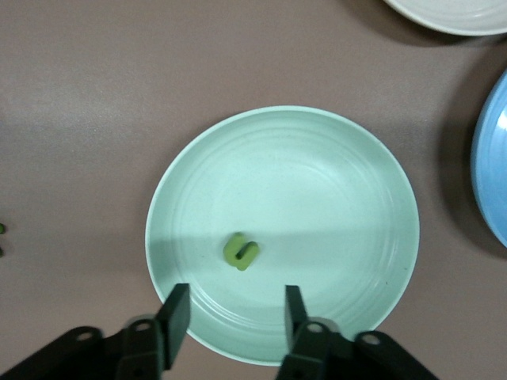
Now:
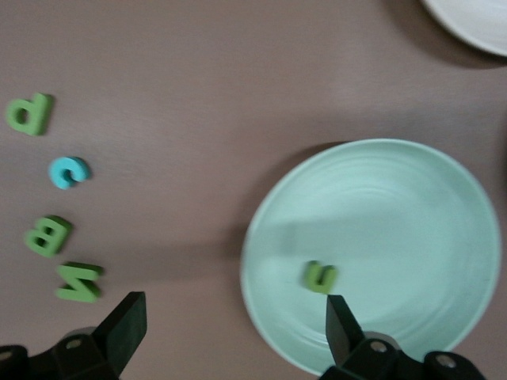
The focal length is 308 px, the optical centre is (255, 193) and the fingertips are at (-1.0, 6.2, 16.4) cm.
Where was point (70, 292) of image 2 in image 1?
out of view
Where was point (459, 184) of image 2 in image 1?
[383, 164]
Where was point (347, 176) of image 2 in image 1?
[269, 146]
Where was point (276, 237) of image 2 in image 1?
[189, 206]
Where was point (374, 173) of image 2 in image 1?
[297, 147]
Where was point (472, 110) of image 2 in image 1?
[408, 90]
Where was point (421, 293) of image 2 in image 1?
[343, 279]
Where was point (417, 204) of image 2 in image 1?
[342, 184]
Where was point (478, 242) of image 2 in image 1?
[401, 230]
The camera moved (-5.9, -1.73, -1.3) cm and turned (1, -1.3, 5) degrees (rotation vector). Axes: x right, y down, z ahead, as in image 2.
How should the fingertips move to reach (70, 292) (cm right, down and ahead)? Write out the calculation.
Same point in image 1: out of view, so can't triangulate
Estimated depth ≈ 25.0 cm
Right of the camera ≈ -15.2 cm
Down from the camera ≈ 8.1 cm
Offset = (right, down, depth) − fingertips = (-15.2, 8.1, 25.0) − (-1.0, 6.2, 16.4) = (-14.2, 1.9, 8.6) cm
Would closing now pinch that exact spot? no
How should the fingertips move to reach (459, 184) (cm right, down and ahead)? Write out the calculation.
Same point in image 1: (383, 164)
Lens distortion: small
With the camera's turn undone = (383, 164) rotated by (-1, 1.3, -5) degrees = (388, 158)
Disparity in x = 388 − 459 = -71 px
Pixels from centre = 388 − 255 = 133 px
Depth = (focal length × move right − pixels from centre × move ahead) ÷ disparity = (308 × (-5.9) − 133 × (-1.3)) ÷ (-71) = (-1817.2 − (-172.9)) ÷ (-71) = -1644.3 ÷ (-71) = 23.2 cm
Right of the camera = (x − centre x) × depth ÷ focal length = (459 − 255) × 23.2 ÷ 308 = 15.4 cm
Down from the camera = (y − centre y) × depth ÷ focal length = (184 − 193) × 23.2 ÷ 308 = -0.7 cm
Offset = (right, down, depth) − fingertips = (15.4, -0.7, 23.2) − (-1.0, 6.2, 16.4) = (16.4, -6.9, 6.8) cm
Would closing now pinch that exact spot? no
